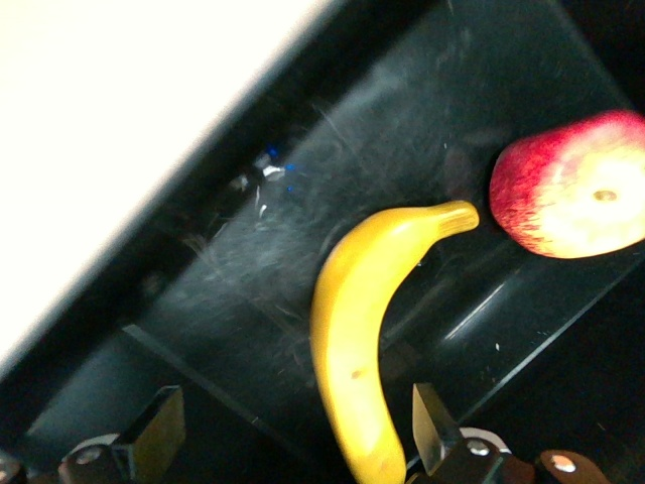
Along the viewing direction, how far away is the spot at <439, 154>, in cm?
around 22.5 centimeters
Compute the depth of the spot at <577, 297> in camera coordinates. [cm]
around 25.5 centimeters
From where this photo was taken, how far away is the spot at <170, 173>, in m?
around 0.197 meters
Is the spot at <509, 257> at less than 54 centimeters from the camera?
yep
